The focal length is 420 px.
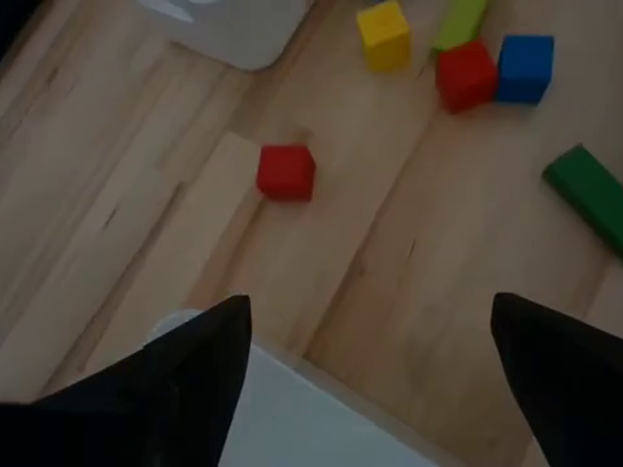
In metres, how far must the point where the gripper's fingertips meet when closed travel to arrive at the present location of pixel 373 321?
0.159

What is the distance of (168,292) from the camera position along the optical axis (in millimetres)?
303

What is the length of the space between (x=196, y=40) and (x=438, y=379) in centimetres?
29.6

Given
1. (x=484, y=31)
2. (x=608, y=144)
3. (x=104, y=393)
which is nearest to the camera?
(x=104, y=393)

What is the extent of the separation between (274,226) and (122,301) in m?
0.124

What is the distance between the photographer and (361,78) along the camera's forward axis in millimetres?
307

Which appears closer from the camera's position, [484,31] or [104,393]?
[104,393]

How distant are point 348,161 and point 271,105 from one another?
7.7cm

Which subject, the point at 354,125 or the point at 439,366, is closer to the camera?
the point at 439,366

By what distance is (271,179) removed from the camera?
0.272 m

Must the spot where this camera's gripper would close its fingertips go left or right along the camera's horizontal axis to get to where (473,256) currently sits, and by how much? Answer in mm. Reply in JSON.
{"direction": "right", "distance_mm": 84}

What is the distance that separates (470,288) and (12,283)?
0.341 meters

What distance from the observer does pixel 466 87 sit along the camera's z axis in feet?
0.842

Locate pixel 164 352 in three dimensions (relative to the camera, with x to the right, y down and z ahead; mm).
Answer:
(-25, 20, 72)

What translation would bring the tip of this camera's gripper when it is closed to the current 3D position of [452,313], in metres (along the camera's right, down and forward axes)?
(0.069, 0.029, 0.142)

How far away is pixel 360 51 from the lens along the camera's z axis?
1.029 feet

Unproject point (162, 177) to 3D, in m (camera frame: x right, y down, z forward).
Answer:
(-0.113, -0.043, 0.329)

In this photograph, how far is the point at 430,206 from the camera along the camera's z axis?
0.271 m

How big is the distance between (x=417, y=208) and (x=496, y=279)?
0.218 ft

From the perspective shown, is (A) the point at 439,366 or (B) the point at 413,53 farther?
(B) the point at 413,53

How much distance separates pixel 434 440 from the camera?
0.774 ft

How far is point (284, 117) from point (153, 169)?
0.110 meters

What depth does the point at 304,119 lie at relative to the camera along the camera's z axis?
0.311 m

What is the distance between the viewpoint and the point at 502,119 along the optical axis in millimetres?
273

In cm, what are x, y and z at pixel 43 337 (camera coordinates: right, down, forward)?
(-19.7, 7.7, 31.8)

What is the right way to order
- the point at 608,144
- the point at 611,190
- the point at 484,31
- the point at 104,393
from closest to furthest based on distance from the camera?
the point at 104,393
the point at 611,190
the point at 608,144
the point at 484,31

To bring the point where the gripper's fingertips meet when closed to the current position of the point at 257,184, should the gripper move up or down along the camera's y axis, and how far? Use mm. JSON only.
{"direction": "up", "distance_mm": 52}
